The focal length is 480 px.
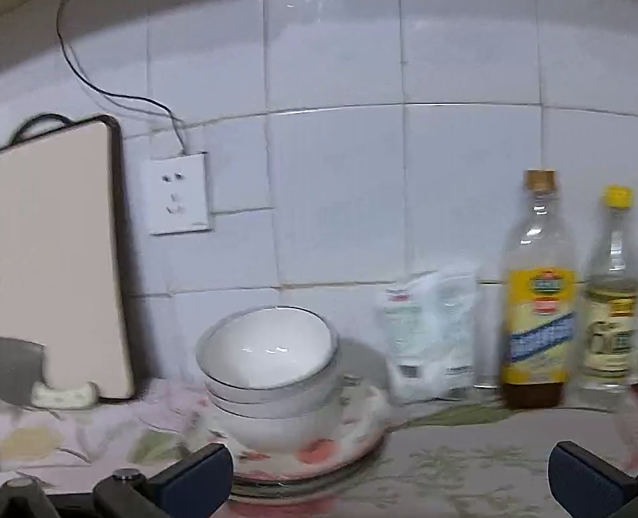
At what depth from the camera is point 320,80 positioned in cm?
51.4

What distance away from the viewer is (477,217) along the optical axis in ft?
1.717

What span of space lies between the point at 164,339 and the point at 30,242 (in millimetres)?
238

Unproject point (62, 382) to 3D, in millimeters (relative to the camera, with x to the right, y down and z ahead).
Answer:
(-374, 160, 619)

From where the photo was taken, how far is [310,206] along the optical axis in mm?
556

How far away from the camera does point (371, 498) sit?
40.1 cm

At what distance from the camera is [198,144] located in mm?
557

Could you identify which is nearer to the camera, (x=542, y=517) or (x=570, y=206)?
(x=542, y=517)

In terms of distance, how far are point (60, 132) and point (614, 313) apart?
0.702 m

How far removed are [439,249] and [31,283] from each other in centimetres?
54.6

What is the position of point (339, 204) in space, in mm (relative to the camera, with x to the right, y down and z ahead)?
(22, -61, 549)

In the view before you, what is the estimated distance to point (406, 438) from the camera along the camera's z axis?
47.8 centimetres

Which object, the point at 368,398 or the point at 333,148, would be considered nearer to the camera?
the point at 368,398

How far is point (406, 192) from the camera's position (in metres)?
0.532

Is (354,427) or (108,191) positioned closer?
(354,427)

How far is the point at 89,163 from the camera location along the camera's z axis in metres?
0.561

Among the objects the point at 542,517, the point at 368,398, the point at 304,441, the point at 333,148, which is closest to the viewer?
the point at 542,517

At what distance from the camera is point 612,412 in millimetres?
469

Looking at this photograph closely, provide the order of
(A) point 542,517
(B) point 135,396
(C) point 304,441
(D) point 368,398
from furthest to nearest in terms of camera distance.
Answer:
(B) point 135,396 → (D) point 368,398 → (C) point 304,441 → (A) point 542,517

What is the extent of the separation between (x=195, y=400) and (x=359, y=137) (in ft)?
1.223

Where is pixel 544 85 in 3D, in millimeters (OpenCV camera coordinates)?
(234, -197, 468)

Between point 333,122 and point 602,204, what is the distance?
315mm

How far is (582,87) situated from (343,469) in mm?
474
